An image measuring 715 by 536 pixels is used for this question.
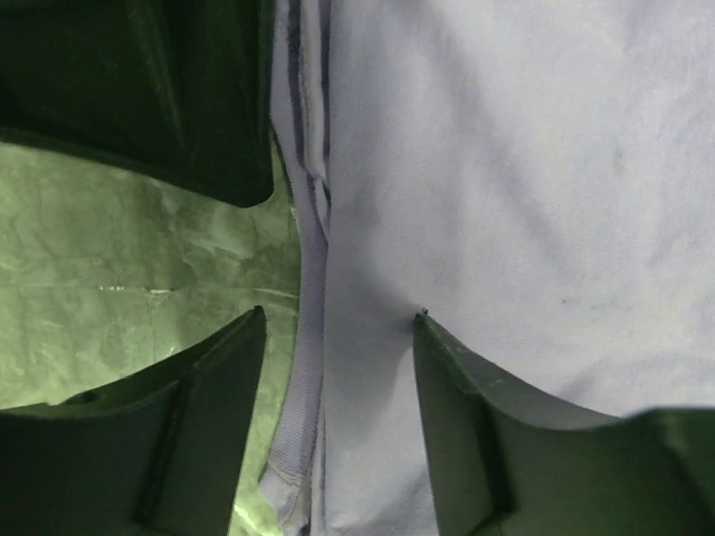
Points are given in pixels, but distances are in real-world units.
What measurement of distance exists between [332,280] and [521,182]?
0.258 feet

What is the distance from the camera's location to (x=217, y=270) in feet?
0.530

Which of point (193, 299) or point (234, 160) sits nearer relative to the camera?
point (234, 160)

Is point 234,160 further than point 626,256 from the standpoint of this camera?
No

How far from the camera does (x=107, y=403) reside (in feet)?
0.233

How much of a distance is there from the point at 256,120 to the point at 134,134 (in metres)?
0.031

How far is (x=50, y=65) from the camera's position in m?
0.083

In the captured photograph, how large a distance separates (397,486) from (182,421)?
125 mm

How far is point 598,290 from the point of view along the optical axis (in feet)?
0.599

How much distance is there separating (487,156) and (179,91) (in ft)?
0.345

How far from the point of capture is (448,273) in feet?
0.538

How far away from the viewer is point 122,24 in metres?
0.084

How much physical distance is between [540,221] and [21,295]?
187 millimetres

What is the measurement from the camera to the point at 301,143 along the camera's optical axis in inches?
6.21

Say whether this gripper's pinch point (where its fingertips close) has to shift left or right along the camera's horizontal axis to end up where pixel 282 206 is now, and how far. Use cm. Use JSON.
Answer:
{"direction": "left", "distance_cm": 2.2}

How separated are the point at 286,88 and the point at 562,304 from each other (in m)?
0.137

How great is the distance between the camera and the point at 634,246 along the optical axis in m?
0.184

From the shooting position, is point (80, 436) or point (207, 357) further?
point (207, 357)

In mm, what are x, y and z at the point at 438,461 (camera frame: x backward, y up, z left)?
(-106, -46, -20)

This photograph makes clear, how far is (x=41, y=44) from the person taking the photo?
0.262 ft

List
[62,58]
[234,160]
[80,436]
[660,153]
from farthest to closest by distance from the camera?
1. [660,153]
2. [234,160]
3. [62,58]
4. [80,436]

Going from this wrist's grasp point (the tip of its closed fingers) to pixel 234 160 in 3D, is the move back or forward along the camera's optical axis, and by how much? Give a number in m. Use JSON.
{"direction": "back", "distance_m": 0.028}

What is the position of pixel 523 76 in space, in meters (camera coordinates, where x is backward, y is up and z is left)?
(-0.157, 0.070, -0.061)

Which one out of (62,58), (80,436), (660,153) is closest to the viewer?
(80,436)

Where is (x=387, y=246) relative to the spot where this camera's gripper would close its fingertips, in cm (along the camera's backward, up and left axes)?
(-0.6, 2.6, -1.7)

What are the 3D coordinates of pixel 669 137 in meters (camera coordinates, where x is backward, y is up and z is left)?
(-0.178, 0.055, -0.129)

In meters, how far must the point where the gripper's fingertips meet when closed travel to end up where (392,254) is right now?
0.031
